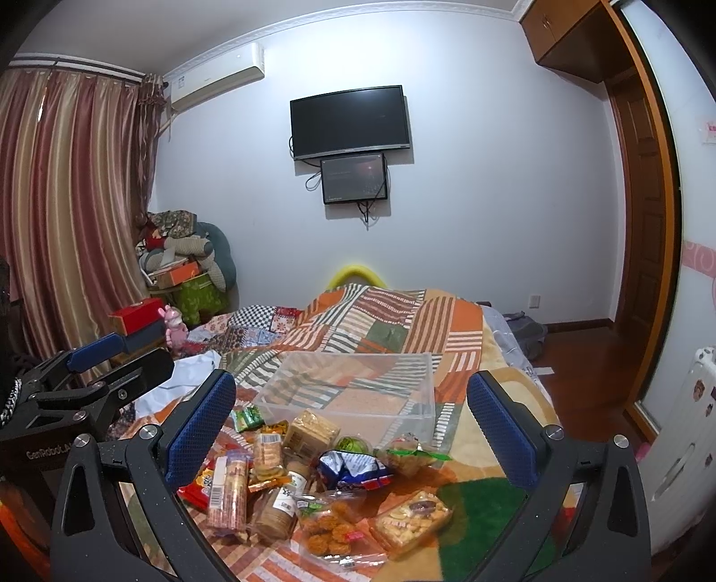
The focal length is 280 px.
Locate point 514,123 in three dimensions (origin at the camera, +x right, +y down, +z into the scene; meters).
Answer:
(1.059, -1.117, 1.281)

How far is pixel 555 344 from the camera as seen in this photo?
1516 mm

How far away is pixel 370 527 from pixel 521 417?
238 millimetres

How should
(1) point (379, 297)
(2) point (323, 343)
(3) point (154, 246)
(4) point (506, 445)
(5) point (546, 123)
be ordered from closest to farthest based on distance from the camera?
(4) point (506, 445) → (2) point (323, 343) → (1) point (379, 297) → (5) point (546, 123) → (3) point (154, 246)

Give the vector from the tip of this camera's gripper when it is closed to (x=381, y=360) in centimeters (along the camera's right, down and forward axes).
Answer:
(5.3, 7.1, 33.2)

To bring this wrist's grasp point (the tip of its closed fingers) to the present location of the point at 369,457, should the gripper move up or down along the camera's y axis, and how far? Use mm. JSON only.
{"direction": "down", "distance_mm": 139}

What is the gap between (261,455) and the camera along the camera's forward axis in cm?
27.2

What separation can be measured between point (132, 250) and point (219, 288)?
0.75 metres

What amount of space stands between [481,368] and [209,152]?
2.13m

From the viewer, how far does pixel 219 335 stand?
3.876ft

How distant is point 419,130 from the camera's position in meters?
1.43

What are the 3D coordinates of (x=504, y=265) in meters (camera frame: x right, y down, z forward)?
(1.005, -0.208, 1.595)

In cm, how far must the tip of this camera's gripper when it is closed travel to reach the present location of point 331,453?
20.1

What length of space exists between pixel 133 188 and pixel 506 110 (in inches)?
107.66

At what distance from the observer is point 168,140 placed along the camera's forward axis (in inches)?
65.85

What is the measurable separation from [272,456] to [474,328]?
644 mm

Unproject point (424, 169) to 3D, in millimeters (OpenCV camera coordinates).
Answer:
(448, -766, 1502)

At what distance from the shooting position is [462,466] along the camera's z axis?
0.934ft

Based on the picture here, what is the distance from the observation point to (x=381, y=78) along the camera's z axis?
134.1 cm

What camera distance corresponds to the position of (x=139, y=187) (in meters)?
1.59

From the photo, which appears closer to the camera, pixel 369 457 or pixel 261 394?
pixel 369 457

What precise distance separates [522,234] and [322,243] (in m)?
1.32

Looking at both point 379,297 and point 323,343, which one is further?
point 379,297

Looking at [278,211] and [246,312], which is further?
[278,211]

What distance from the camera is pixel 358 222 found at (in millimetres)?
1671

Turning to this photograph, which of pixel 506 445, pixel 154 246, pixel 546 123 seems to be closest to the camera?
pixel 506 445

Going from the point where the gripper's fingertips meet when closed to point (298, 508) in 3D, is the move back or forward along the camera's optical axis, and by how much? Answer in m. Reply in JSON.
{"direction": "forward", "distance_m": 0.080}
